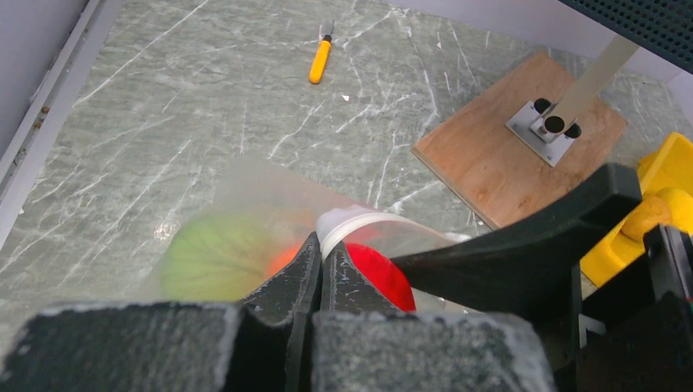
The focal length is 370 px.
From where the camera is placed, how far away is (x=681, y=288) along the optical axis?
0.366ft

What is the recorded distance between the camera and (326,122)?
1.644 feet

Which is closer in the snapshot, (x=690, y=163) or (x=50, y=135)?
(x=50, y=135)

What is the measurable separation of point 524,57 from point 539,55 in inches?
1.09

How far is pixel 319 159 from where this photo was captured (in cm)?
46.8

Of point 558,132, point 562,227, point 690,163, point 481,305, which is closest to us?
point 562,227

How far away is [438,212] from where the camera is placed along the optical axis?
1.576 feet

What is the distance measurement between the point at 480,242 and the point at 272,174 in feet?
1.012

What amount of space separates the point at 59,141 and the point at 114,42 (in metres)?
0.163

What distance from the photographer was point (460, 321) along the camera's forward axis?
0.033m

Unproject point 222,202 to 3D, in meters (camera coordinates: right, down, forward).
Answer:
(-0.137, 0.007, 0.404)

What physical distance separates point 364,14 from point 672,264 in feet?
2.087

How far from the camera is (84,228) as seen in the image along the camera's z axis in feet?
1.147

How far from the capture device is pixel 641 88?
80.9 centimetres

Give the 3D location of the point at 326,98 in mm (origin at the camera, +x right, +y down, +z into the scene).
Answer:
(-29, -140, 523)

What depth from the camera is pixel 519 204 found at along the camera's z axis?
51.3 centimetres

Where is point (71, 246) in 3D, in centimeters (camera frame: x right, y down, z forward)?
(-25.9, 4.8, 33.9)

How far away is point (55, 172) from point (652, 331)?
47.1 cm

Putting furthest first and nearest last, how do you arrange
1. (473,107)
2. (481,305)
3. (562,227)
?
(473,107), (481,305), (562,227)

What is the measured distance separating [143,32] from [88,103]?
0.446 feet

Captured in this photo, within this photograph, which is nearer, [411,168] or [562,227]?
[562,227]

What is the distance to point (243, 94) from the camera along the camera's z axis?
48.4 centimetres

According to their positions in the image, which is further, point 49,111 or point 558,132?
point 558,132
